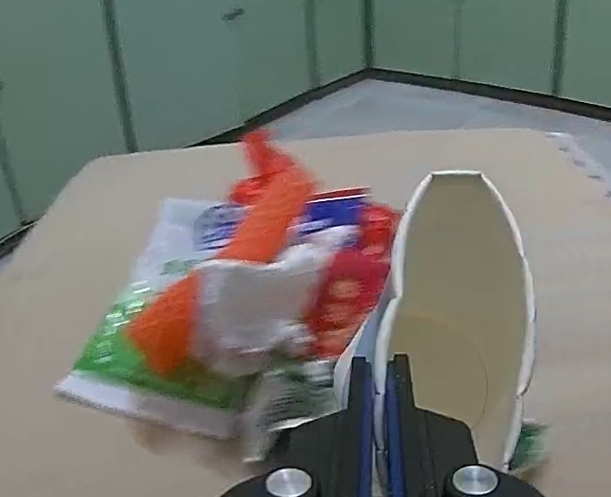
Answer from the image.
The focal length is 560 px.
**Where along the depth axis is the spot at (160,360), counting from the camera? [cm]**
27.5

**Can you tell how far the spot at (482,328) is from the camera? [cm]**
13.0

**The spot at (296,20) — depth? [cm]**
211.5

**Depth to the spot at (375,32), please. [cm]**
248.7

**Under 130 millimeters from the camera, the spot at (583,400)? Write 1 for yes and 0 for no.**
0

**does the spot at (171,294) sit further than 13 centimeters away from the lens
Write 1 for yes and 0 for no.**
1

